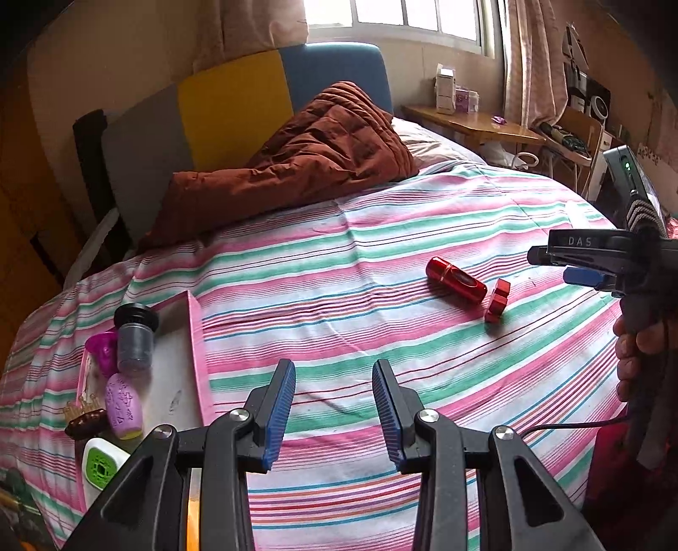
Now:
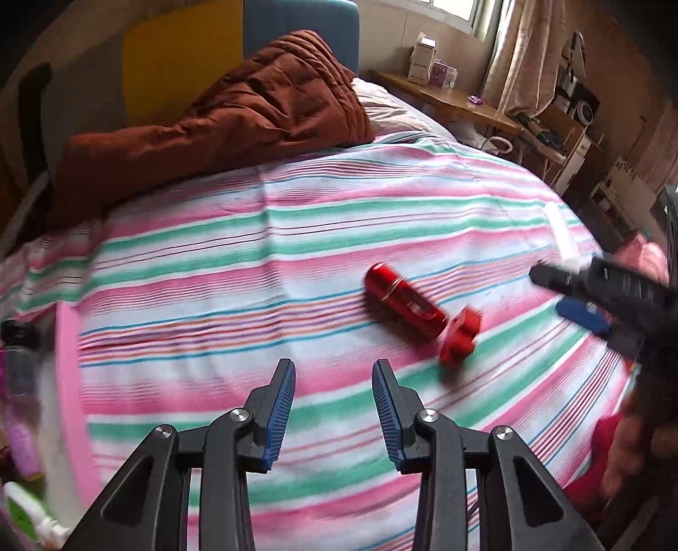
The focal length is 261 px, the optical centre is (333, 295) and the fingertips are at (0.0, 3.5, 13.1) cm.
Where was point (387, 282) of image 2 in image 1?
[442, 268]
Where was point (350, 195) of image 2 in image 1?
[408, 216]
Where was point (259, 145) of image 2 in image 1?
[333, 183]
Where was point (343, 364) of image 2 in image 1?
[418, 323]
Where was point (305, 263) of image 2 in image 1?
[384, 263]
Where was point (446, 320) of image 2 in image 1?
[486, 291]
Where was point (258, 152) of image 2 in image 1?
[333, 189]
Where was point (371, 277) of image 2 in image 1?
[430, 267]
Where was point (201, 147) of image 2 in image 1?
[290, 185]
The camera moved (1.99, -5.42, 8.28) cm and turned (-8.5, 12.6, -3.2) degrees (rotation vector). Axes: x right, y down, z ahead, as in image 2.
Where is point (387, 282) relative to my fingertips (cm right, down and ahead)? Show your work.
Match in image 1: (442, 268)
Lens distortion: small
Corrected for the turn = (442, 268) rotated by (8.5, -12.6, 3.2) degrees = (383, 235)
Shift in y = 235 - 282 = -47 px
Pixels from centre = 235 - 295 = -60 px
Depth = (focal length * move down - pixels from centre * move ahead) / shift = (261 * (-5.42) - (-60) * 8.28) / (-47) = (-1414.62 - (-496.8)) / (-47) = -917.82 / (-47) = 19.5 cm
Right of the camera = (x - centre x) * depth / focal length = (387 - 333) * 19.5 / 261 = 4.0 cm
Down from the camera = (y - centre y) * depth / focal length = (282 - 295) * 19.5 / 261 = -1.0 cm
From the fingertips = (right, down, depth) - fingertips = (4.0, -1.0, 19.5) - (0.0, 3.5, 13.1) = (4.0, -4.5, 6.4) cm
Would the fingertips close on that exact spot? no
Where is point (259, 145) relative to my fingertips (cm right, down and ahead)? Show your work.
Match in image 1: (333, 183)
Lens distortion: too large to triangulate
Depth by eye ≈ 26.6 cm
Right of the camera ≈ -8.8 cm
Down from the camera ≈ -18.0 cm
From the fingertips = (right, down, depth) - fingertips = (-8.8, -18.0, 26.6) - (0.0, 3.5, 13.1) = (-8.8, -21.5, 13.5) cm
Would the fingertips close on that exact spot? no
